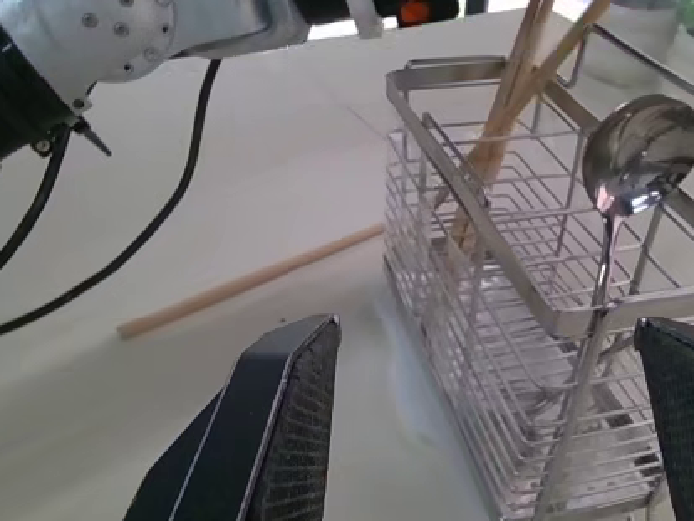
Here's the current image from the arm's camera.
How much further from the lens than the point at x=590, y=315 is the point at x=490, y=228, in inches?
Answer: 1.4 in
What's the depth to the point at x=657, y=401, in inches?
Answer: 3.6 in
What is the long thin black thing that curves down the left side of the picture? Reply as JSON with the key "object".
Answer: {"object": "cable"}
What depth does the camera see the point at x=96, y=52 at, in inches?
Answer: 10.9 in
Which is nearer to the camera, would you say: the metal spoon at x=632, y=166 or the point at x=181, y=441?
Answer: The point at x=181, y=441
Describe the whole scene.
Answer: A metal wire basket stands on a white surface, holding a shiny ladle-like spoon and some wooden utensils. A wooden stick lies on the surface beside it. Two dark gripper fingers reach in from the bottom and right, and part of a silver and black robot arm with a black cable shows at the upper left.
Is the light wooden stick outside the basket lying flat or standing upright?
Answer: It is lying flat on the white surface.
